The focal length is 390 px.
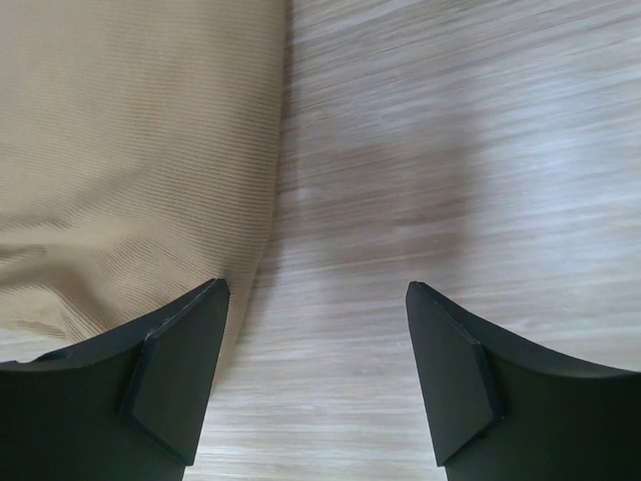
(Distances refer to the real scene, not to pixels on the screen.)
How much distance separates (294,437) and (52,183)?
17.6cm

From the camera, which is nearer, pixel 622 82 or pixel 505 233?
pixel 622 82

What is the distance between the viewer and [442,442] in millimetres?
107

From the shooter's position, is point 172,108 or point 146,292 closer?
point 172,108

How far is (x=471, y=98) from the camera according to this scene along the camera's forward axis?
0.132m

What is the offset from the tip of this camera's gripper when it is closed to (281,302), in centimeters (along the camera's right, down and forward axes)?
(-1.6, 1.0, 3.0)

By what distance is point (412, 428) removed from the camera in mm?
185

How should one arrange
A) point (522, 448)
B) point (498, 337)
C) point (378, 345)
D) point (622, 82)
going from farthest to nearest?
point (378, 345), point (622, 82), point (498, 337), point (522, 448)

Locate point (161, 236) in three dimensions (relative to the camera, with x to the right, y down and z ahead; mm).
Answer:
(-71, -1, 172)

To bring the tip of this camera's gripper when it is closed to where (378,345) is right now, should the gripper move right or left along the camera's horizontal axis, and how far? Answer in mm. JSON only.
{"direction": "right", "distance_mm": 28}

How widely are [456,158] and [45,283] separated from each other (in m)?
0.198

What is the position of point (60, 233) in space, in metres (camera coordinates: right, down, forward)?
(-0.127, -0.003, 0.189)

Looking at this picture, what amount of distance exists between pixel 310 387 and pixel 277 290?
0.176 ft

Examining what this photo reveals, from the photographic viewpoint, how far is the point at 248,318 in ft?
0.615

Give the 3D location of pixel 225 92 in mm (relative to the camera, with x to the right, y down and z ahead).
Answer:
(-36, -56, 148)

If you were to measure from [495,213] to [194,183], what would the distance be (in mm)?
117

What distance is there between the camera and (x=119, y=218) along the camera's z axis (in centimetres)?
17.6

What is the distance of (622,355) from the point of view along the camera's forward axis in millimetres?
148

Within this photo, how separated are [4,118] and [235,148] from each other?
12.4 centimetres

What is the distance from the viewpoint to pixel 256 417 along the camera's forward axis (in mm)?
209

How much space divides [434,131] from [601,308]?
90 mm

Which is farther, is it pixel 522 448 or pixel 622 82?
pixel 622 82

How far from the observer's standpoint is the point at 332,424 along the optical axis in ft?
0.646

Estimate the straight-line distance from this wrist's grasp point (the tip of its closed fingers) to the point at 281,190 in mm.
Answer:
42

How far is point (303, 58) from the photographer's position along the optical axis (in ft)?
0.464

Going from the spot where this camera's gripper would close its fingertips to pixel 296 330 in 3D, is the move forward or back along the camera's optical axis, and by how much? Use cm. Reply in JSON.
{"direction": "forward", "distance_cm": 3.3}

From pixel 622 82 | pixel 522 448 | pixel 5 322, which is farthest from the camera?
pixel 5 322
